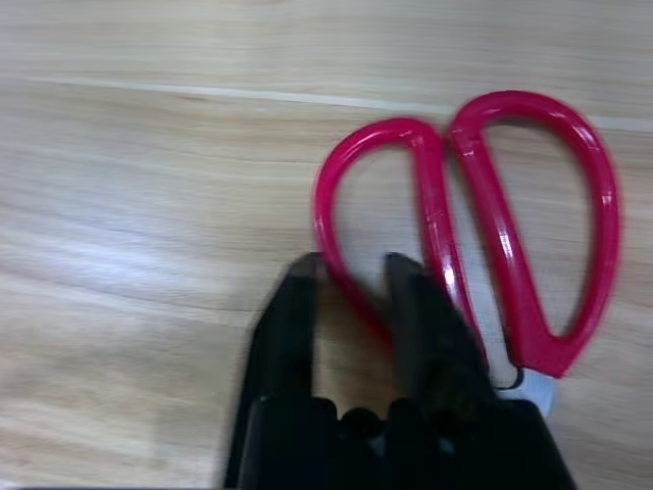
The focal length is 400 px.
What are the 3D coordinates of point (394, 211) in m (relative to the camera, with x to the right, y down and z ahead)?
(0.022, -0.011, 0.127)

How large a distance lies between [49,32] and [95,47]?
0.85 inches

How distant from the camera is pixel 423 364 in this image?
7.9 cm

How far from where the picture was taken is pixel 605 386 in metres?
0.109

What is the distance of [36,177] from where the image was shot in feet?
0.470

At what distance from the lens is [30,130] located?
0.148m

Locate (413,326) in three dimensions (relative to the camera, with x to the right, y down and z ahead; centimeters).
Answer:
(2.0, 1.8, 8.9)

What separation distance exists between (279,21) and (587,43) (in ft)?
0.345

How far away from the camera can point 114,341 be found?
12.7 cm

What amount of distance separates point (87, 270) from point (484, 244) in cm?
12.9

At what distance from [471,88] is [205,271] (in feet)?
0.347

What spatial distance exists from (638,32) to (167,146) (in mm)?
161

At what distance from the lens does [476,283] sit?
0.394 feet

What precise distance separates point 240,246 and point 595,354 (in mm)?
109

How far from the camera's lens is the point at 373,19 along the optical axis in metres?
0.141

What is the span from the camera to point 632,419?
0.351 feet

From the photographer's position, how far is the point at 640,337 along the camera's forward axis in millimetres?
111

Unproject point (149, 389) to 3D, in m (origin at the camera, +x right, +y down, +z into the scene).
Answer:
(-0.053, 0.044, 0.123)
